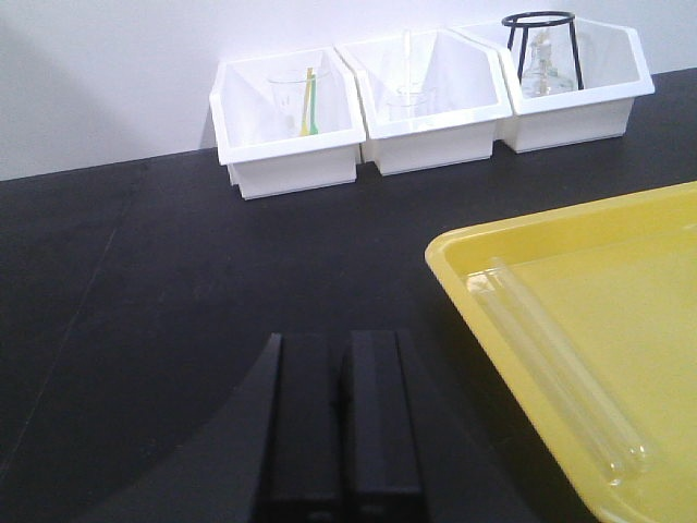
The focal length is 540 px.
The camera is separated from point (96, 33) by 69.1 cm.
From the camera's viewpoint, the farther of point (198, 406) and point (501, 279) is point (501, 279).
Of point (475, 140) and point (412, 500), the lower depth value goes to point (412, 500).
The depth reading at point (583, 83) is 68.5 cm.
